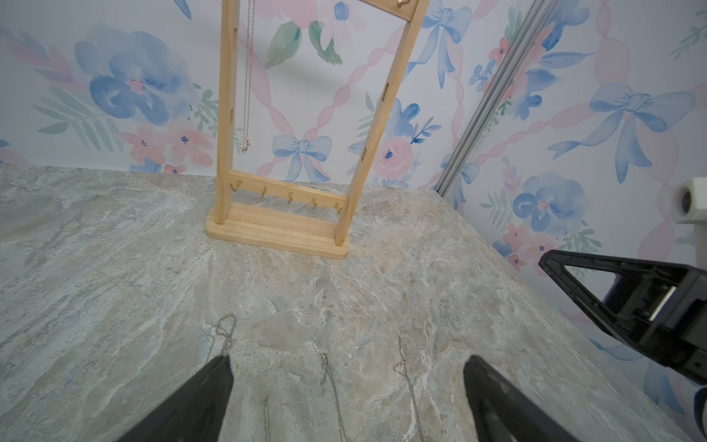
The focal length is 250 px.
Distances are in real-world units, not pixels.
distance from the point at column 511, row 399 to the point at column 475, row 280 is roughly 0.51 meters
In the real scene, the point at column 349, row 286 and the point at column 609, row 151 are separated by 0.58 meters, point to point.
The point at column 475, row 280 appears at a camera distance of 0.52 meters.
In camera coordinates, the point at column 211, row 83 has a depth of 0.45 meters.
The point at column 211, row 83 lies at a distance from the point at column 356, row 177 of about 0.32 meters.
